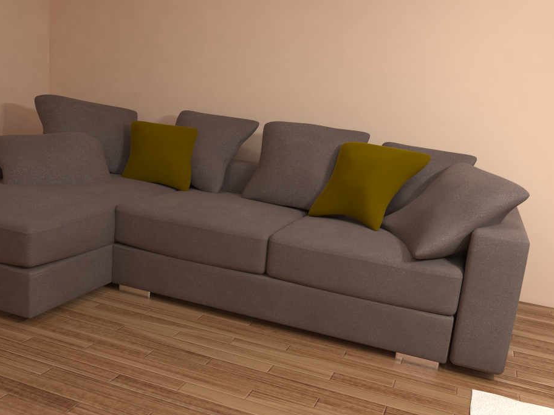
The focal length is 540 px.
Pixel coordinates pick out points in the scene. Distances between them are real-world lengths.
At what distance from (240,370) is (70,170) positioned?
182 cm

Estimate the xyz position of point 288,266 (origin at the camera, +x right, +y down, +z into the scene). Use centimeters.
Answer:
(6, 32, 290)

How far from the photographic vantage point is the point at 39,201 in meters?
3.04

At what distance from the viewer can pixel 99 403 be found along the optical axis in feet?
7.20

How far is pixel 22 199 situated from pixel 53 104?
129 centimetres

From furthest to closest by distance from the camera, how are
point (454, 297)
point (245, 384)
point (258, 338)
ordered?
point (258, 338) > point (454, 297) > point (245, 384)

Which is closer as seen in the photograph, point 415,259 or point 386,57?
point 415,259

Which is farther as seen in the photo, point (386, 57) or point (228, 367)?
point (386, 57)

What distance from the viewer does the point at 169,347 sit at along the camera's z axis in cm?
271

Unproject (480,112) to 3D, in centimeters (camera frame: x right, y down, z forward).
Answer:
(144, -67, 378)

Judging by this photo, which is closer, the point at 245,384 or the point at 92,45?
the point at 245,384

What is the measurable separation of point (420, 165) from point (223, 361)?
61.7 inches

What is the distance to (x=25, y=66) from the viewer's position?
15.7 ft

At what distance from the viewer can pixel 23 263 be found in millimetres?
2717

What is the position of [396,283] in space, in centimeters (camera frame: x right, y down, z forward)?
(60, 38, 270)

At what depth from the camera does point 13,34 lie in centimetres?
462

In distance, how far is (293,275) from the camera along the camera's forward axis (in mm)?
2898

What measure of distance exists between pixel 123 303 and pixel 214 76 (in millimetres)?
2121

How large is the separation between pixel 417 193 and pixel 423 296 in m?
0.80

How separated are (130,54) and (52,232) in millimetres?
2402

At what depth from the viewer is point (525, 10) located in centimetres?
358

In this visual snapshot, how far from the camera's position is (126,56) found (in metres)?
4.73

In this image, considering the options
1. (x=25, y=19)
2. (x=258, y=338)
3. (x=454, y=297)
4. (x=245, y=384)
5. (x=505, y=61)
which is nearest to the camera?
(x=245, y=384)
